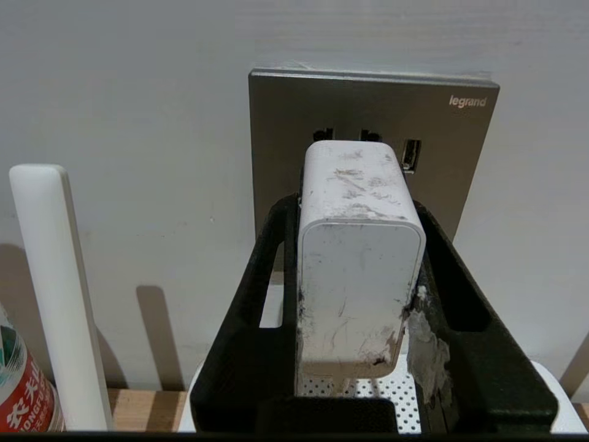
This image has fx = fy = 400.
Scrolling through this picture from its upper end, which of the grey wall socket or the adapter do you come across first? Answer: the grey wall socket
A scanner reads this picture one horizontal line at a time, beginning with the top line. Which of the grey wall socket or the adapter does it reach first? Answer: the grey wall socket
